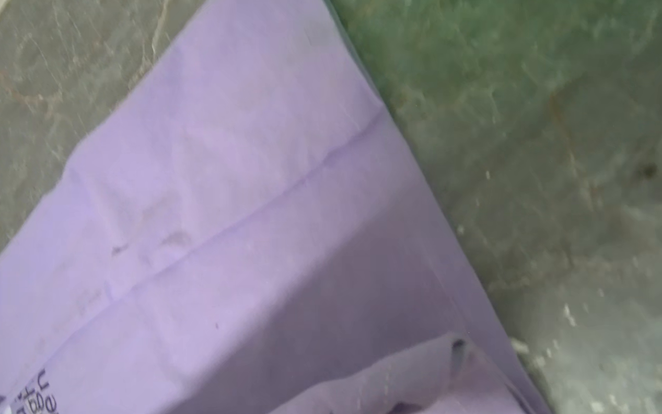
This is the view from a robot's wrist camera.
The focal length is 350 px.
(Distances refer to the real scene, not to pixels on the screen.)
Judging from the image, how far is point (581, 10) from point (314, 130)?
Roughly 11.0 cm in a straight line.
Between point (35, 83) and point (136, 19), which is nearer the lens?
Point (136, 19) is closest.
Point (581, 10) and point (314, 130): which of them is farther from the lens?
That's point (314, 130).
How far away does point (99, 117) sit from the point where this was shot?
Estimated at 24.1 cm.
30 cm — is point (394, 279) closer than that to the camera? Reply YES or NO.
YES.
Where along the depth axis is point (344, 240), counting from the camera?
Point (344, 240) sits about 15.8 cm away.
